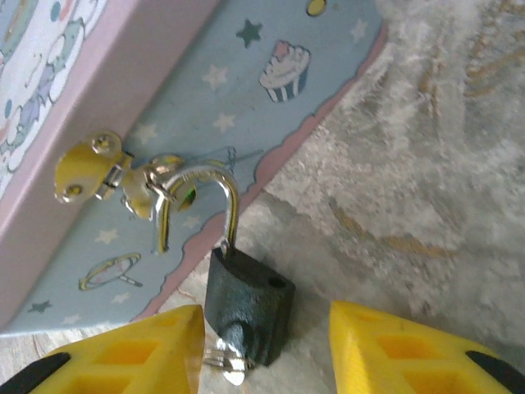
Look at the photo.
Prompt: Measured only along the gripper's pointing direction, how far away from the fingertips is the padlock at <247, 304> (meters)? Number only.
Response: 0.008

